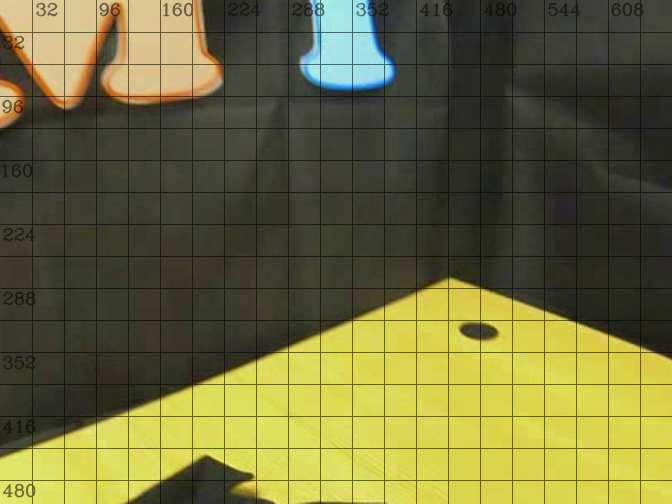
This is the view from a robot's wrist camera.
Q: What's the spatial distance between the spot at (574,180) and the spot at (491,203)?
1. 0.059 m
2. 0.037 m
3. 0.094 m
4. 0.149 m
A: 4.
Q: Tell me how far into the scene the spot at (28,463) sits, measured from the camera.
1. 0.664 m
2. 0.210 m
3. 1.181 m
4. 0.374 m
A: 4.
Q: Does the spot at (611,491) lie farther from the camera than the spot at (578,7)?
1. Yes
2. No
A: 2.
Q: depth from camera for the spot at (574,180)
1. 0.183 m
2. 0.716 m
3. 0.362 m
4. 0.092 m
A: 2.
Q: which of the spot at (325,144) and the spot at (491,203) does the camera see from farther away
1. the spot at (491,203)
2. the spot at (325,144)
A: 1.
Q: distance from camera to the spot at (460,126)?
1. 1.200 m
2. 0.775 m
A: 2.
